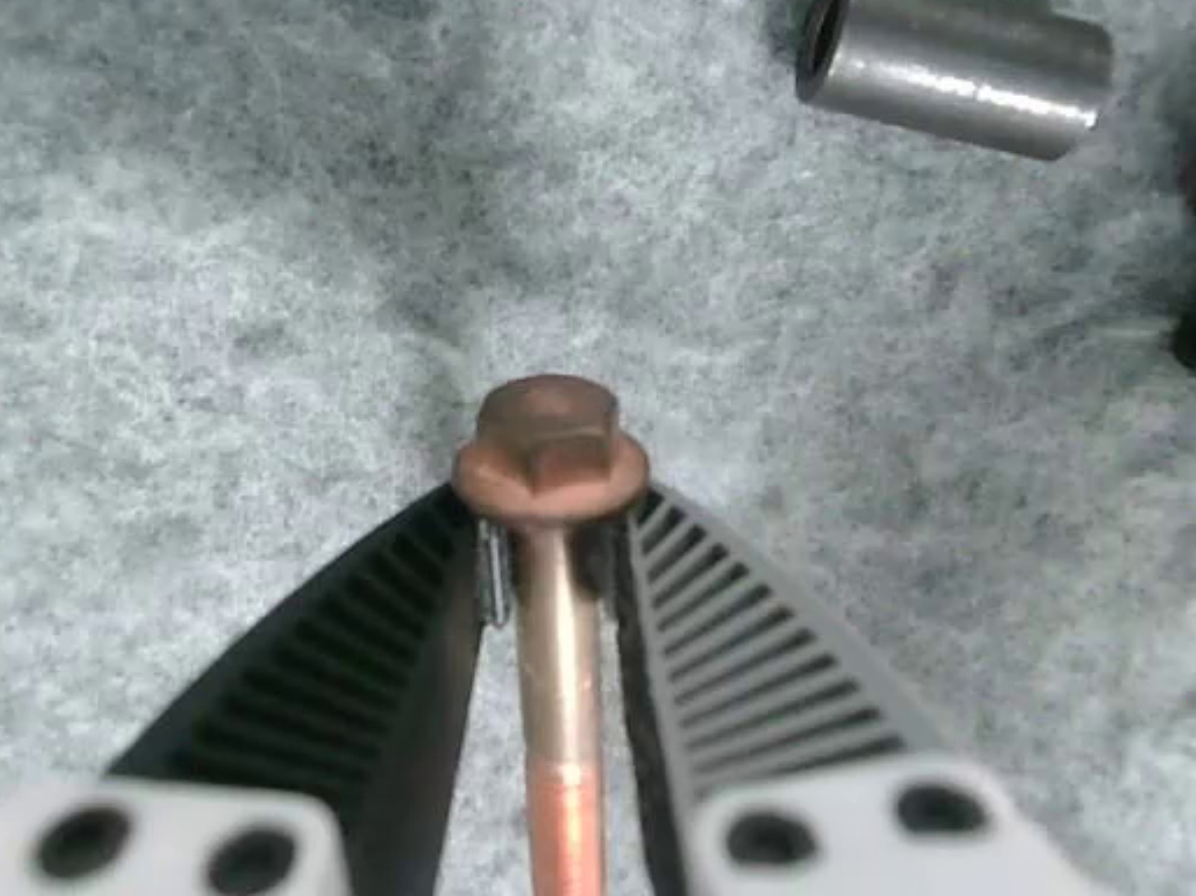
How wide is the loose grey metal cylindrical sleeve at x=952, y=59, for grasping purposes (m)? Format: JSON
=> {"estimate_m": 0.015}
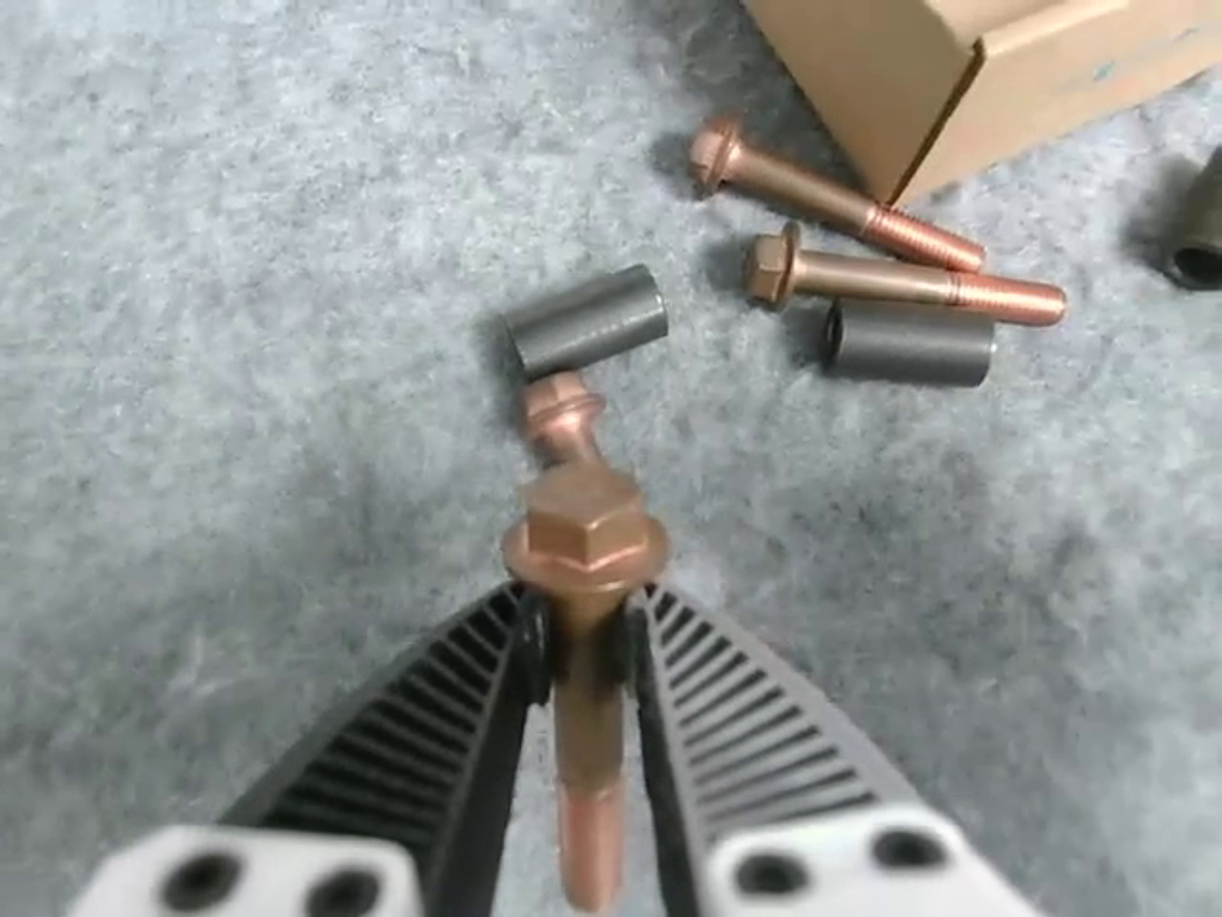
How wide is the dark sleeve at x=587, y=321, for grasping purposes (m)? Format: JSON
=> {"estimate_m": 0.018}
